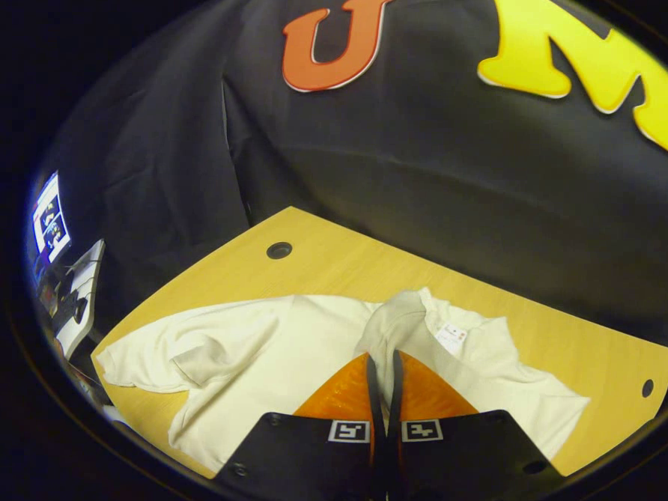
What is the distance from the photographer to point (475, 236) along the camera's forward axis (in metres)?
0.329

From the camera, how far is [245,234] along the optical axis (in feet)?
1.889

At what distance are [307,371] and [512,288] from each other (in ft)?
1.201

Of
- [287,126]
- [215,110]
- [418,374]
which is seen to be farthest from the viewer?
[215,110]

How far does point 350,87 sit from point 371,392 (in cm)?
43.2

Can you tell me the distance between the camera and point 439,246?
393 millimetres

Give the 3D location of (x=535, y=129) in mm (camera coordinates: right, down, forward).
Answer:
(229, -171, 174)

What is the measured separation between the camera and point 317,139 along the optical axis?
42.4cm

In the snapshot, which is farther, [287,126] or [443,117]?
[287,126]

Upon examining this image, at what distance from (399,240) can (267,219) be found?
13.81 inches

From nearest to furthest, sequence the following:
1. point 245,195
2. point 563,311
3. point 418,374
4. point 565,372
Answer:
point 418,374 → point 565,372 → point 563,311 → point 245,195

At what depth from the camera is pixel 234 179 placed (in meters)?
0.703

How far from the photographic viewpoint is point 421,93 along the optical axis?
0.249 m

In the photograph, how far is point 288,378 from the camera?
0.266 metres

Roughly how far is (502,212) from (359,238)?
29.4 centimetres

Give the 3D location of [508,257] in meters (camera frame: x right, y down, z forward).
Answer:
(0.271, 0.012, 0.305)

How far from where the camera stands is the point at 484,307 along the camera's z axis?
317 millimetres

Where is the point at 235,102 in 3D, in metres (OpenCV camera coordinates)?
(-0.314, -0.470, 0.520)

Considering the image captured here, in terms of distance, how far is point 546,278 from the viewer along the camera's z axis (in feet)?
0.882

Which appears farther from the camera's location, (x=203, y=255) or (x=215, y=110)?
(x=203, y=255)

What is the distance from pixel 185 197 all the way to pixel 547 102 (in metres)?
0.910

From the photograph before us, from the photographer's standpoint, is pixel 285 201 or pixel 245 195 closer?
pixel 285 201

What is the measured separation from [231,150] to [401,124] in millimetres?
573
